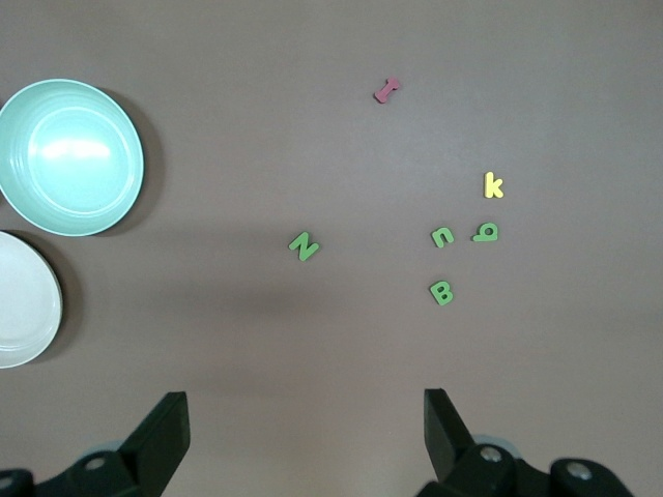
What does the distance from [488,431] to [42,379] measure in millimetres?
665

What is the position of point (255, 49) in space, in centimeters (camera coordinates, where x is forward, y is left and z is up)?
(50.8, 10.0, 25.7)

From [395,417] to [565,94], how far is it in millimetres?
496

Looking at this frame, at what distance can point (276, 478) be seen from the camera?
1.995 feet

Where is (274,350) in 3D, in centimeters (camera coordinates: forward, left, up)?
(57.3, 8.5, -14.4)

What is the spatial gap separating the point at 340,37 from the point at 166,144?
0.265 m

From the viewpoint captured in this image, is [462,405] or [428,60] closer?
[428,60]

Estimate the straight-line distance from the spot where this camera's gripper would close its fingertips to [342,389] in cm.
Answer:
44.1

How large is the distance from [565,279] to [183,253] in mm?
526

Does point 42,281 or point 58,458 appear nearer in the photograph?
point 42,281

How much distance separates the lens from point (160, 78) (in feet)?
1.697

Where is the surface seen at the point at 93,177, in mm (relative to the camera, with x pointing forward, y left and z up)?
(534, 322, 98)

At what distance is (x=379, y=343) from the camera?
567 mm

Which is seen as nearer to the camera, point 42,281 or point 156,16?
point 156,16

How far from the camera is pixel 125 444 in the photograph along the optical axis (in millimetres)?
113

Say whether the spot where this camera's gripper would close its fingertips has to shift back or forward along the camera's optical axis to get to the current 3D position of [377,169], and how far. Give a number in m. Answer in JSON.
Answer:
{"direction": "forward", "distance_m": 0.365}

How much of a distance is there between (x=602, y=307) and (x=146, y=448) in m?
0.610

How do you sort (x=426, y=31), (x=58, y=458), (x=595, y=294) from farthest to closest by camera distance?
(x=58, y=458)
(x=595, y=294)
(x=426, y=31)

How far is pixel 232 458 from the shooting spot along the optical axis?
1.982 ft

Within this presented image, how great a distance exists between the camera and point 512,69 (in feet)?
1.654

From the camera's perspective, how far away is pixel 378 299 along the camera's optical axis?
1.827 feet

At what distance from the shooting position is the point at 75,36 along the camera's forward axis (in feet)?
1.679

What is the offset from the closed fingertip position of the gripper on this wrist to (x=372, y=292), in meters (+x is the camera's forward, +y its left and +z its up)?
(0.392, -0.064, 0.001)

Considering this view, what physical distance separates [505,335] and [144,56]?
0.613m

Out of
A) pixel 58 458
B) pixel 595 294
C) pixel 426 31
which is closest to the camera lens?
pixel 426 31

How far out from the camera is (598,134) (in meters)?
0.514

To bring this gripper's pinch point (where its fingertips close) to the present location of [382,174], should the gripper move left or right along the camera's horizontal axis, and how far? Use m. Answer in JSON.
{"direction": "right", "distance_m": 0.076}
